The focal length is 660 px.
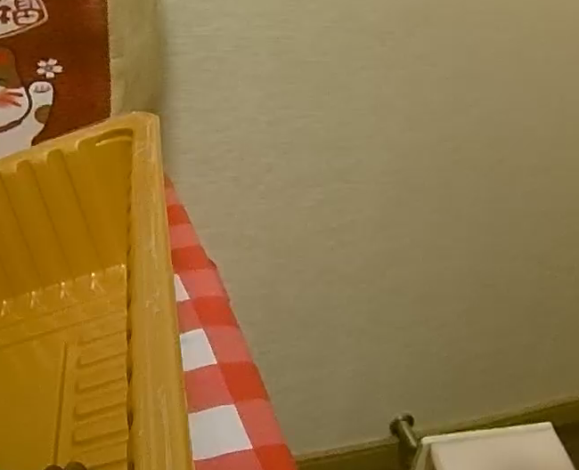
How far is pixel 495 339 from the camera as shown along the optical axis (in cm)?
114.4

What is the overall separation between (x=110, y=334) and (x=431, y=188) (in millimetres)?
741

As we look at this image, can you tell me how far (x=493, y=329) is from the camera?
1.13 metres

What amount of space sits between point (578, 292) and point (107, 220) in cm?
108.4

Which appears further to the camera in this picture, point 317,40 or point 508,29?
point 508,29

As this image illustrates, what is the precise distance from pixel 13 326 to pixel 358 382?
2.805 feet

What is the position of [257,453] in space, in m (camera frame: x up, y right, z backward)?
(-0.089, -0.011, -0.262)

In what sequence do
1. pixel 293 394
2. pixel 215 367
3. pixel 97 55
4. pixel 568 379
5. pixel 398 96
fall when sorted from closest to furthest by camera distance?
pixel 215 367 → pixel 97 55 → pixel 398 96 → pixel 293 394 → pixel 568 379

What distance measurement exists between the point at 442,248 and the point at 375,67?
0.31m

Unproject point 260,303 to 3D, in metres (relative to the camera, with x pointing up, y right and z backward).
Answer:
(-0.096, -0.040, -0.925)

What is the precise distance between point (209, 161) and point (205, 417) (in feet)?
1.80

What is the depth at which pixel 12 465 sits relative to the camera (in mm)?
198

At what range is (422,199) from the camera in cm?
93.8

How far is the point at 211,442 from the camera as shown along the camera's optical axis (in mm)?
264

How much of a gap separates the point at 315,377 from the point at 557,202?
494 millimetres

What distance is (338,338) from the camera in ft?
3.32

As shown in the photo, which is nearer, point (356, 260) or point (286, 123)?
point (286, 123)

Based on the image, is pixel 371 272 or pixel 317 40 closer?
pixel 317 40

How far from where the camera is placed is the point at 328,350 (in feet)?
3.33

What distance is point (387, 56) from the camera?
0.81m

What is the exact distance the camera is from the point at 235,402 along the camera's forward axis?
0.29 meters

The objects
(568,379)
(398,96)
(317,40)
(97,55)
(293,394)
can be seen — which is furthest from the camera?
(568,379)

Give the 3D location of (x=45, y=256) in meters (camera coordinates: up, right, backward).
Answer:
(-0.009, -0.111, -0.291)
